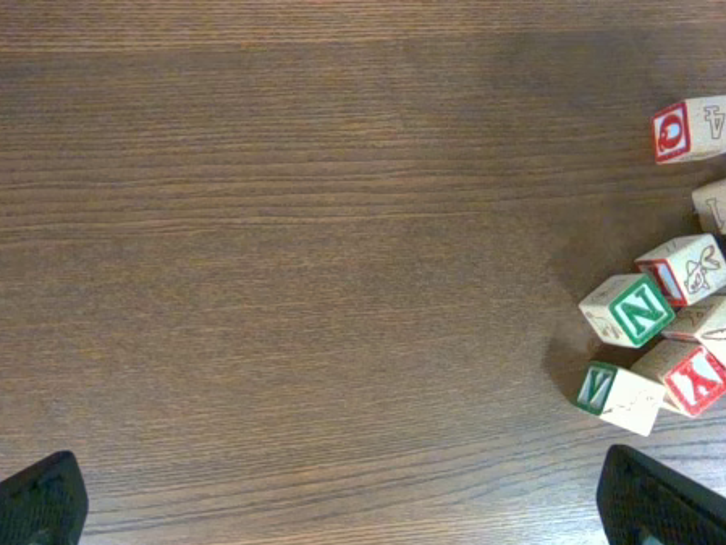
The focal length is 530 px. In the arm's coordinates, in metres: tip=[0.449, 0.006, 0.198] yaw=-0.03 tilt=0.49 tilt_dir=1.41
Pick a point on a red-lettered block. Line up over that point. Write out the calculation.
Red-lettered block: at (679, 363)
Going straight down, the gripper lands at: (319, 360)
Offset right in the picture ≈ 0.198 m
Offset up in the picture ≈ 0.003 m
Picture right, in the arm's axes = (cos(yaw), sin(yaw)) = (cos(-0.03), sin(-0.03)) = (1.000, -0.030)
Picture up, in the arm's axes = (-sin(yaw), cos(yaw)) = (0.030, 1.000)
Move = offset right × picture right + offset up × picture up = 0.198 × (1.000, -0.030) + 0.003 × (0.030, 1.000) = (0.198, -0.003) m
Target = tip + move = (0.449, 0.006) + (0.198, -0.003) = (0.647, 0.003) m
Length of the move = √(0.198² + (-0.003)²) = 0.198 m
Already lined up (within 0.02 m)? 0.198 ≥ 0.02, so no
